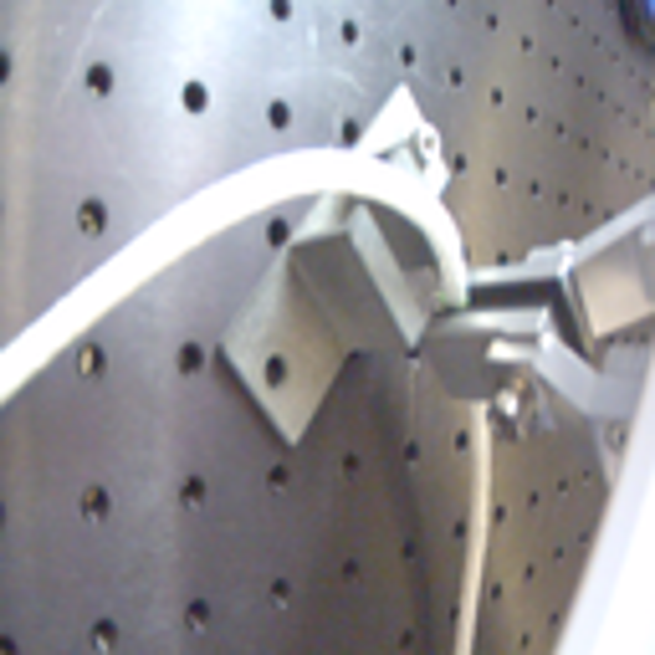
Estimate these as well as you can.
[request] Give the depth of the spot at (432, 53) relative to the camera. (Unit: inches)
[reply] approximately 6.7 in
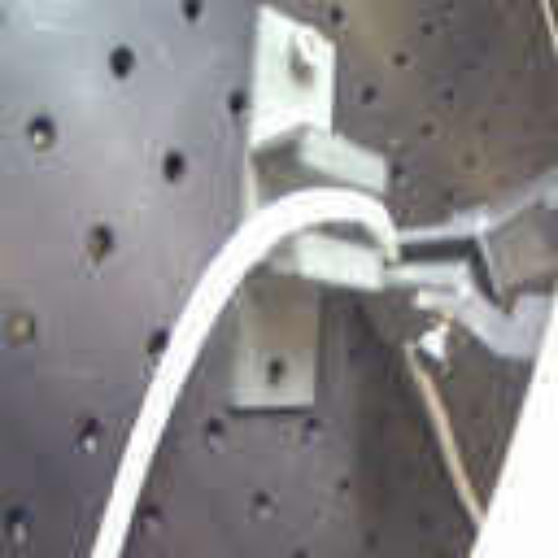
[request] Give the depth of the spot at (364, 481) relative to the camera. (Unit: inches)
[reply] approximately 6.1 in
